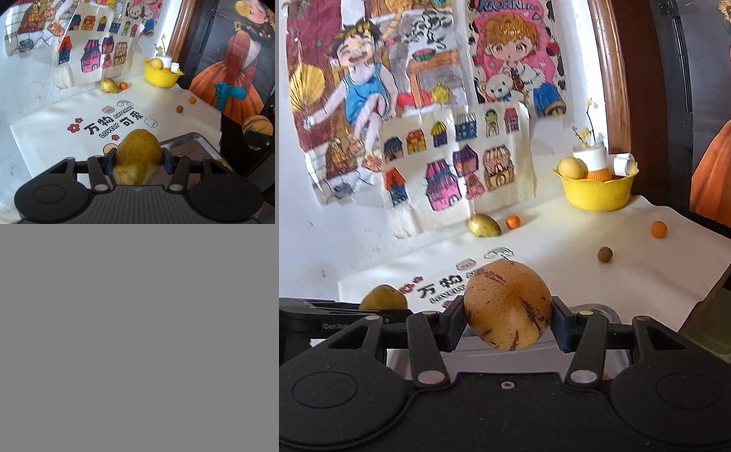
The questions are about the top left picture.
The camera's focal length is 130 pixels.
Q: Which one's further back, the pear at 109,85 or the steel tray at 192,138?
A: The pear is farther.
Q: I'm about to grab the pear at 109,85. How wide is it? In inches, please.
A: Maybe 2.5 in.
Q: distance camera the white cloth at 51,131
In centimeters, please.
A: Close to 25.0 cm.
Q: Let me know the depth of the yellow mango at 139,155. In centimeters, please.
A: 11.6 cm or so.
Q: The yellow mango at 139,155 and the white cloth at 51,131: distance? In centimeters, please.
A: My estimate is 24.6 cm.
